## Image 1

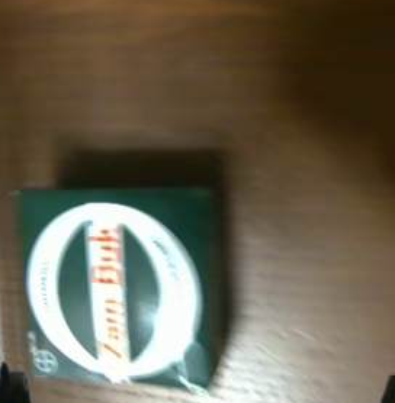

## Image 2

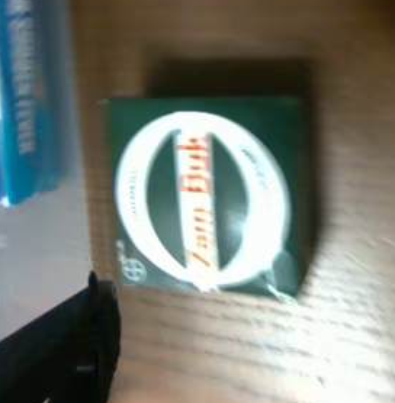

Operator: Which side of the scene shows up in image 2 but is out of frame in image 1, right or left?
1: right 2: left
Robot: 2
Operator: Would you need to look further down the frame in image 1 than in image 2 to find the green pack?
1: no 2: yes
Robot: 2
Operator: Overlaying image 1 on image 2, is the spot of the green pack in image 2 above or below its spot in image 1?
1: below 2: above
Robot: 2
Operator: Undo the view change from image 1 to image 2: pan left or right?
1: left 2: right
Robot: 2
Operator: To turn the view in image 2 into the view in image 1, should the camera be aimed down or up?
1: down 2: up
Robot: 2
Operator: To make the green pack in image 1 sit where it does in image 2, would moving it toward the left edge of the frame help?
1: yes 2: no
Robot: 2
